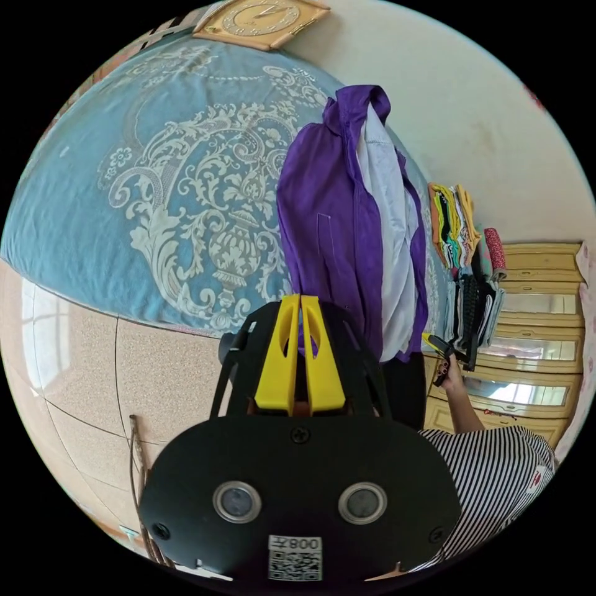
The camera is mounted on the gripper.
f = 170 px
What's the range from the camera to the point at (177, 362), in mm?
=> 722 mm.
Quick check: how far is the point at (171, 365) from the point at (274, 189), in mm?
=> It comes to 899 mm.
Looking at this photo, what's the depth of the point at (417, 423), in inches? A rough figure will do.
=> The camera is 18 in from the point at (417, 423).
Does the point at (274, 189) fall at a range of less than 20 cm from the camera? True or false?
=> false
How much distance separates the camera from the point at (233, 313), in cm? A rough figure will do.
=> The point at (233, 313) sits about 25 cm away.
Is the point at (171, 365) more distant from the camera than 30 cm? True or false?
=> true
